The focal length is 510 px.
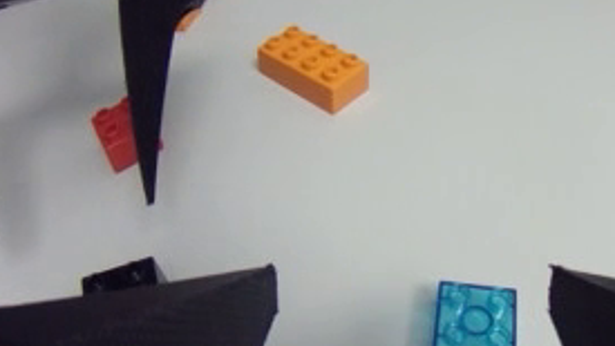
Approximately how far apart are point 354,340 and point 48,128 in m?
0.232

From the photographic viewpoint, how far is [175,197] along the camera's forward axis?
25.4cm

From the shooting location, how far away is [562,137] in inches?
10.34

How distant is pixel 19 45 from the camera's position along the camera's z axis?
374 millimetres

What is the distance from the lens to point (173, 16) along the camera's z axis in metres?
0.157

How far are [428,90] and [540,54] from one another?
0.309 ft

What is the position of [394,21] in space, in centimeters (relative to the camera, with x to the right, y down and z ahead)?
(6.0, -10.9, 35.0)

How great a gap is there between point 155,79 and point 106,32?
0.798ft

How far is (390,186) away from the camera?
249 mm

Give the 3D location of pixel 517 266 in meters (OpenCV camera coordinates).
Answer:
(0.092, 0.043, 0.211)

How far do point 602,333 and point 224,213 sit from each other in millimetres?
191

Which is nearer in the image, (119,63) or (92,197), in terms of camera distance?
(92,197)

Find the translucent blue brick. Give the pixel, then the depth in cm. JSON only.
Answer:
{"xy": [477, 327], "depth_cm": 17.6}

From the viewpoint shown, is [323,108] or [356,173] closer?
[356,173]

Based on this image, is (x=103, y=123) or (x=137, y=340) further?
(x=103, y=123)

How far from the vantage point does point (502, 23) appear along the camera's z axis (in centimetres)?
34.5

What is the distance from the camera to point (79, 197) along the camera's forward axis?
0.847 ft

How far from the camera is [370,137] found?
10.75 inches
